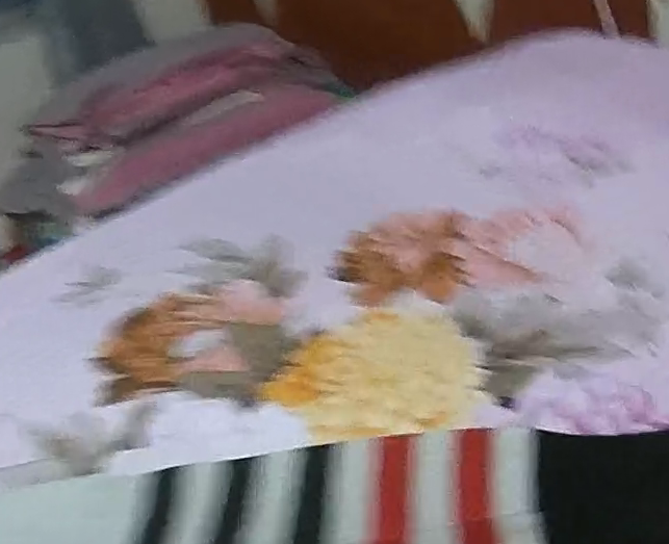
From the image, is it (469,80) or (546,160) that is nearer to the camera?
(546,160)

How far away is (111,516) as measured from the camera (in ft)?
1.096

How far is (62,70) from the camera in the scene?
6.048 ft

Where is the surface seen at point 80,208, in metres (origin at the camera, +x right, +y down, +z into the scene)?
(-0.356, -0.098, 1.052)

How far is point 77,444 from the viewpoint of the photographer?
392mm

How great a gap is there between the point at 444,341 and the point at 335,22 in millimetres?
1197

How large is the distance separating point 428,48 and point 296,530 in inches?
43.75

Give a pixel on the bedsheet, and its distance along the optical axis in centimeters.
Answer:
(602, 174), 52.4 centimeters

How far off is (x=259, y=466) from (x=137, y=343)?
16.1 centimetres

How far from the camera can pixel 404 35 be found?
1.317 meters

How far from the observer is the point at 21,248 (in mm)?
1442

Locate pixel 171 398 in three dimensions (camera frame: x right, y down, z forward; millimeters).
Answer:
(-89, 68, 410)

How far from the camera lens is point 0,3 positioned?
177.4 centimetres

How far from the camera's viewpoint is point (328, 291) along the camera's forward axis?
46.7cm

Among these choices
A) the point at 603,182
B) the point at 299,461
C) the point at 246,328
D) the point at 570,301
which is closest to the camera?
the point at 299,461

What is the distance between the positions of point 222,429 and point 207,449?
0.015 m

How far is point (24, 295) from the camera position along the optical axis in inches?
22.44

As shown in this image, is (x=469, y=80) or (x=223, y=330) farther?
(x=469, y=80)
